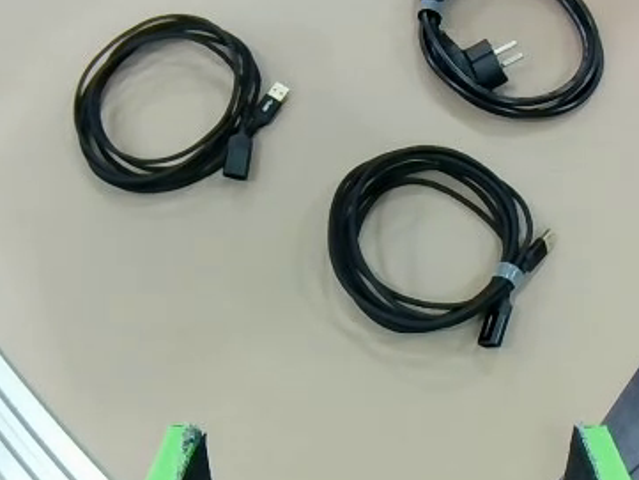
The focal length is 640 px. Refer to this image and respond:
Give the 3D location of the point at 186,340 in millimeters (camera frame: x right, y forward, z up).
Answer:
(-91, 426, -68)

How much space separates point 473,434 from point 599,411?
86 millimetres

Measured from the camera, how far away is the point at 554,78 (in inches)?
18.45

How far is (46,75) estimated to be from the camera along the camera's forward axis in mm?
526

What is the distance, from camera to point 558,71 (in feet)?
1.544

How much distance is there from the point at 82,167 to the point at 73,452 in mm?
266

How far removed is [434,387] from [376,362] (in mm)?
41

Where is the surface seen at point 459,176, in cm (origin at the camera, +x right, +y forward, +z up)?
(9.7, 43.6, 4.5)

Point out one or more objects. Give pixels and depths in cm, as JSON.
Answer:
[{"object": "tied coil", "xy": [508, 273], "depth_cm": 39.6}, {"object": "small flat plug", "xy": [239, 154], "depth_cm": 45.3}, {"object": "two-pin plug", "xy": [484, 64], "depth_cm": 44.6}]

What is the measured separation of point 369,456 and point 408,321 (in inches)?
3.51

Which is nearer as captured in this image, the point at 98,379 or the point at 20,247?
the point at 98,379

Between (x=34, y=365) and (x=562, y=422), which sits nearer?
(x=562, y=422)

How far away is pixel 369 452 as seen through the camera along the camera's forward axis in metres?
0.387

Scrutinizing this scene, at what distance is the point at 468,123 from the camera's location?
0.461m

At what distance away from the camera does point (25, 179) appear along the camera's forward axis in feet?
1.603

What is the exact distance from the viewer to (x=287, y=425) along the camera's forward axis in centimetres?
39.9

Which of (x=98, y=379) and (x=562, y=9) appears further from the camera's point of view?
(x=562, y=9)

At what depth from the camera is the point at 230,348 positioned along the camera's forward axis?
421mm
